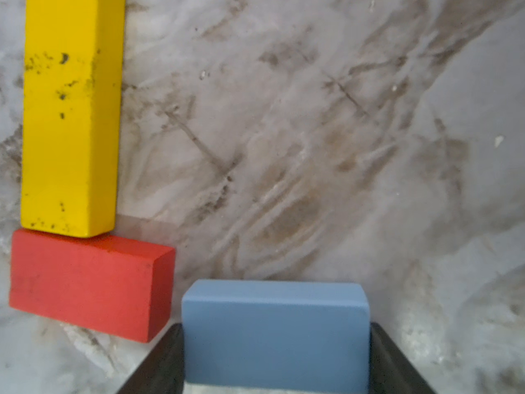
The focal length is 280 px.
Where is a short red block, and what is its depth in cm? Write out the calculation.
Position in the image: (86, 285)
Edges: (11, 266), (171, 297)
Size in the image = √((171 − 11)² + (297 − 266)²) = 163 px
True size ≈ 6.1 cm
Depth = focal length × true size / size in the image = 280 × 6.1 / 163 = 10.5 cm
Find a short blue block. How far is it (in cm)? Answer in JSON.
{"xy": [275, 337], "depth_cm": 8.7}
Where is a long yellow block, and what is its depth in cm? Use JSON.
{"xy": [72, 96], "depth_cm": 9.8}
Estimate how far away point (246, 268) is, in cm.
10.6
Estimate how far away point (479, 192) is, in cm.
9.1
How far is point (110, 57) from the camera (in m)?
0.102
